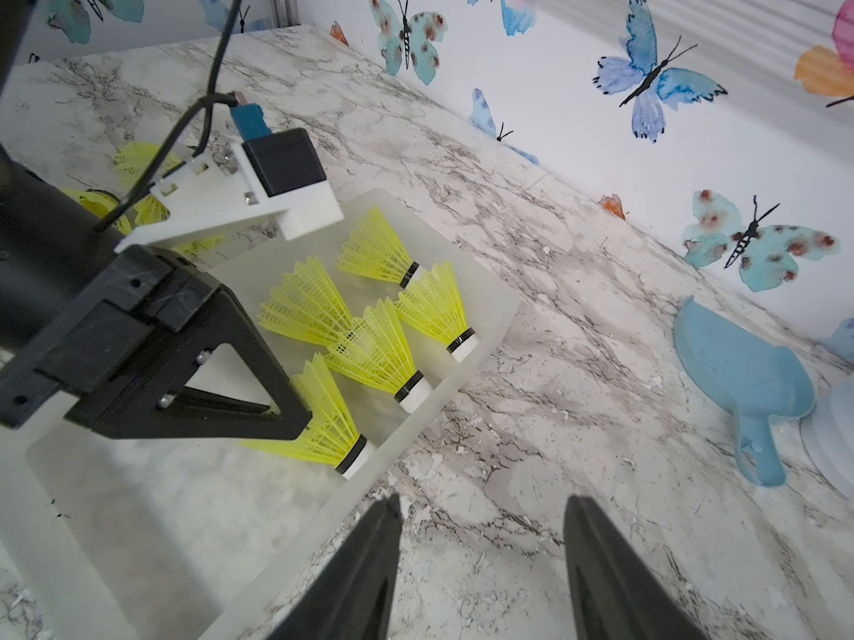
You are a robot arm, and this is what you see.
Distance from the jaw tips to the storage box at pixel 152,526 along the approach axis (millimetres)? 69 mm
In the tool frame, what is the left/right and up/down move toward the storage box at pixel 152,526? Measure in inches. 7.2 in to the left, 4.0 in down
